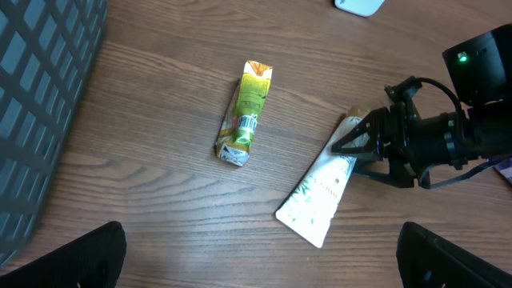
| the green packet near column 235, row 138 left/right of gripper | left |
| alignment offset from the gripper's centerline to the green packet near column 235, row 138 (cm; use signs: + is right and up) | [-2.6, -5.9] |
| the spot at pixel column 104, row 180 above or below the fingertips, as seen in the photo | above |
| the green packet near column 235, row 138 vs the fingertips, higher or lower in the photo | higher |
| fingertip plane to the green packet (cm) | 21.3 |
